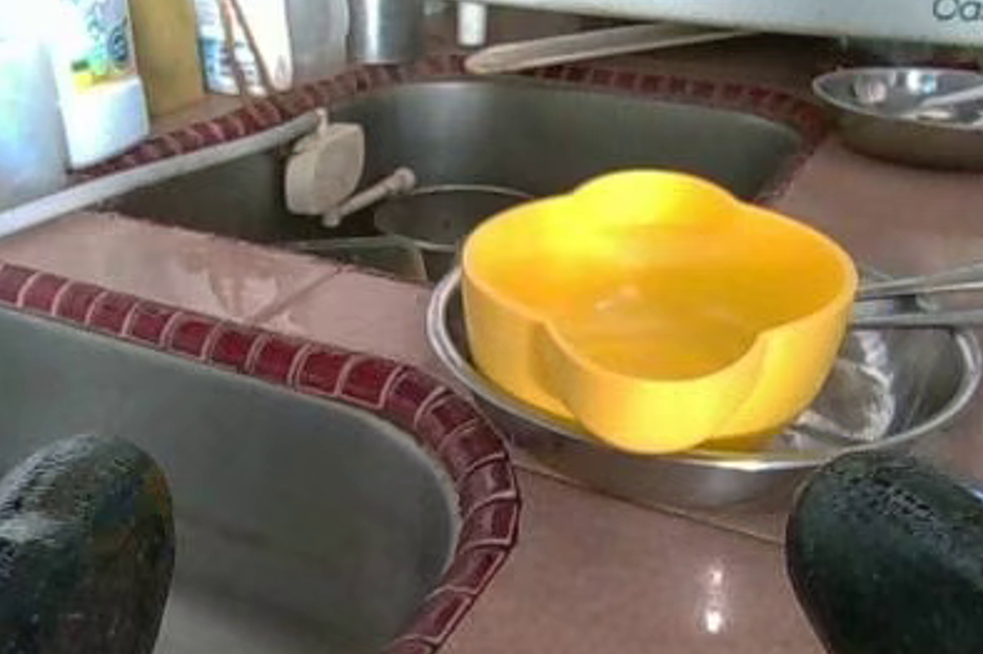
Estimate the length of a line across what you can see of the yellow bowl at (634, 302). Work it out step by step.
Physical size ≈ 11.1 cm
Opposite edges: (475, 232), (822, 385)
Size in pixels = √((822 - 475)² + (385 - 232)²) = 379 px
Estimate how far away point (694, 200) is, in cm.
33.8
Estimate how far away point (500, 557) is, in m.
0.266
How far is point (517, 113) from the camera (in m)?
0.774
